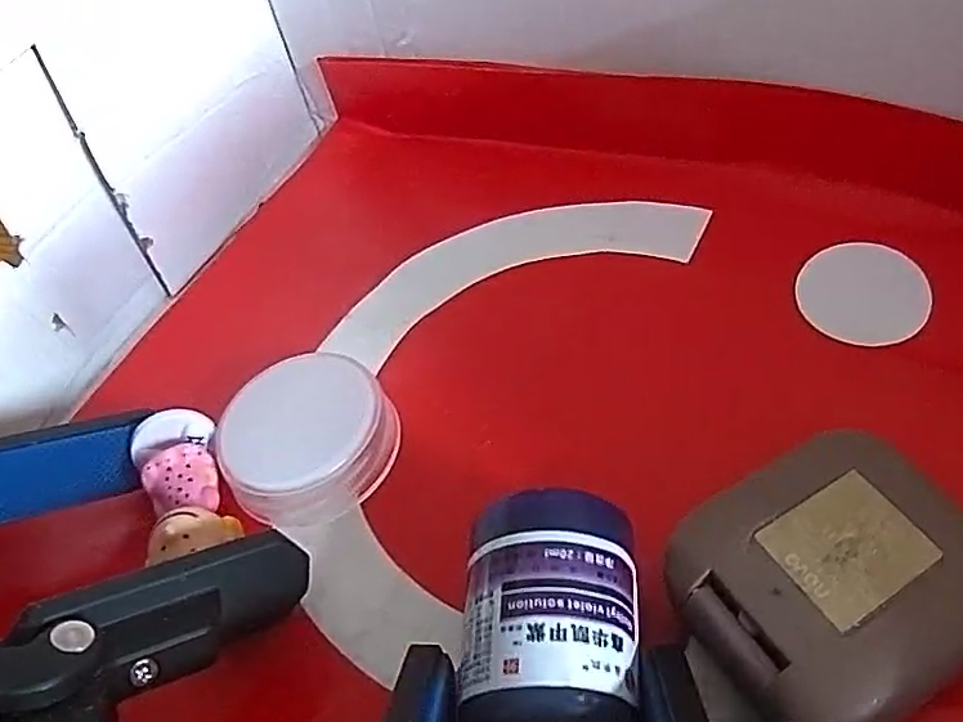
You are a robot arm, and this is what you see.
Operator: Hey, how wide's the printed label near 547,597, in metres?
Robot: 0.025 metres
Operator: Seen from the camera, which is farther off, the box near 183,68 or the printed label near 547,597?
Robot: the box
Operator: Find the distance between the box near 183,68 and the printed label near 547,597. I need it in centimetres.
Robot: 19.5 centimetres
